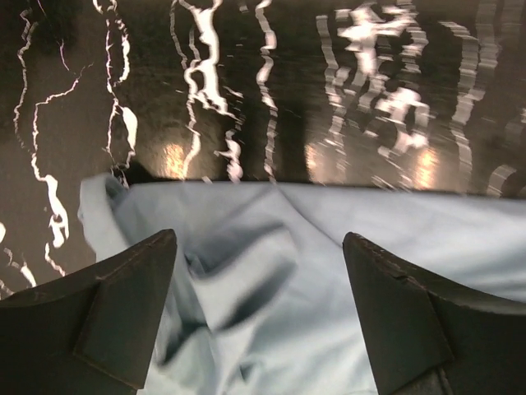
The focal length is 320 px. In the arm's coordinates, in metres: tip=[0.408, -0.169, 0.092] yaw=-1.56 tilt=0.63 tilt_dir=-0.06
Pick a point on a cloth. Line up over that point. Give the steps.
Cloth: at (260, 318)
Where the gripper would land: (256, 202)
Offset right in the image ≈ 0.002 m
Offset up in the image ≈ -0.070 m
Image right, in the arm's axes = (cos(yaw), sin(yaw)) = (cos(-1.56), sin(-1.56)) = (0.011, -1.000)
Image up, in the arm's axes = (-sin(yaw), cos(yaw)) = (1.000, 0.011)
Move = offset right × image right + offset up × image up = 0.002 × (0.011, -1.000) + (-0.070) × (1.000, 0.011) = (-0.070, -0.003) m
Goal = tip + move = (0.408, -0.169) + (-0.070, -0.003) = (0.338, -0.172) m
Distance to move = √((-0.070)² + (-0.003)²) = 0.070 m
Lined up to begin with (within 0.02 m)? 0.070 ≥ 0.02, so no
